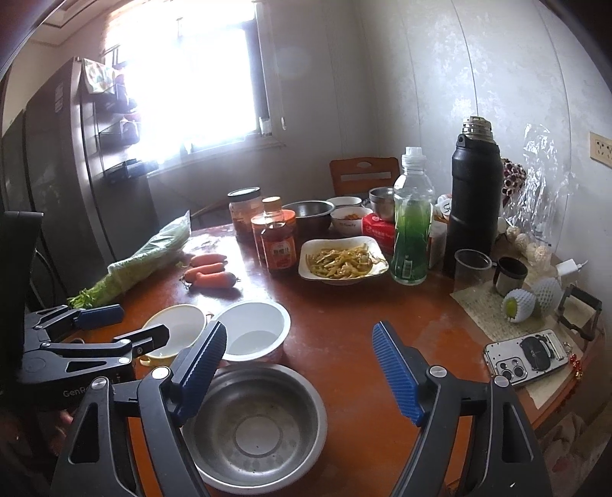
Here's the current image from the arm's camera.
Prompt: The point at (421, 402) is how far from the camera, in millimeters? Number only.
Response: 65

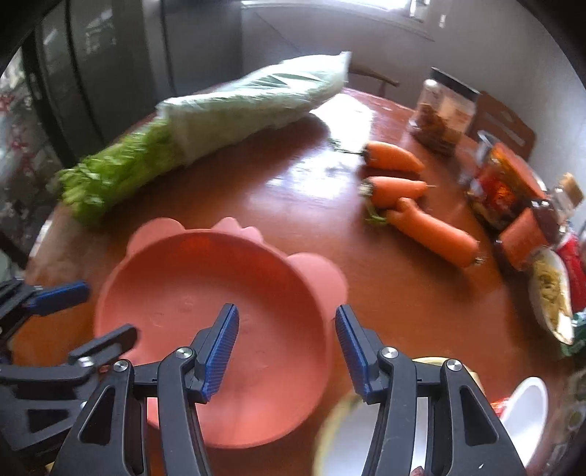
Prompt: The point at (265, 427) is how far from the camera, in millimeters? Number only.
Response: 98

